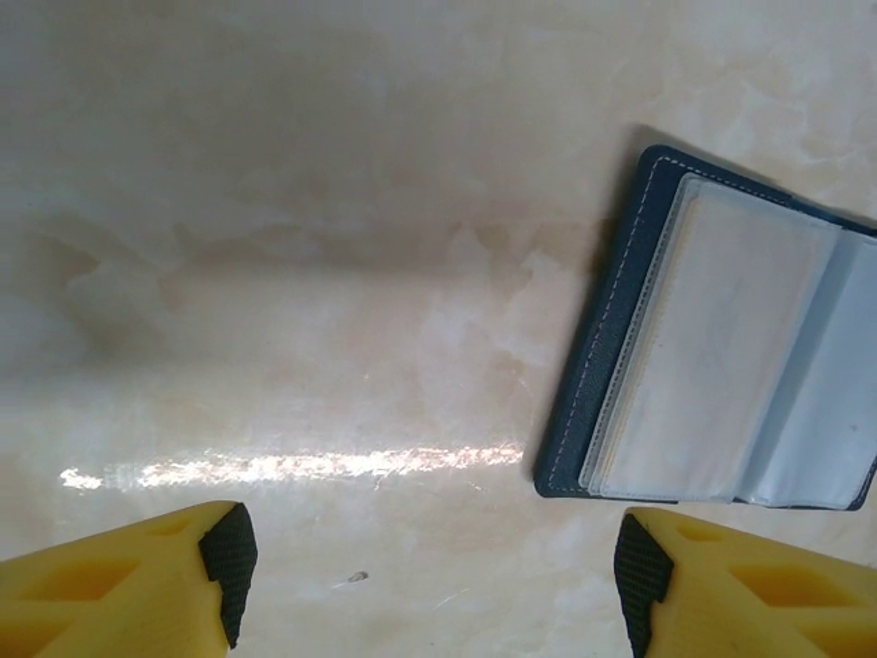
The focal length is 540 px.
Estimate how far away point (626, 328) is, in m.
0.151
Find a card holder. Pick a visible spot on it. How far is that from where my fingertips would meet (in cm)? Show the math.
Where the fingertips would meet: at (434, 530), depth ≈ 9.4 cm
Card holder: at (683, 396), depth ≈ 16.2 cm
Forward = object depth − fingertip depth = 16.2 − 9.4 = 6.8 cm
Right of the fingertips ≈ 7.6 cm
Down from the fingertips ≈ -1.5 cm
Total distance = √(forward² + right² + down²) = √(6.8² + 7.6² + (-1.5)²) = 10.3 cm
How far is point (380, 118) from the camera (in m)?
0.122
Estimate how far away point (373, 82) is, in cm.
12.0
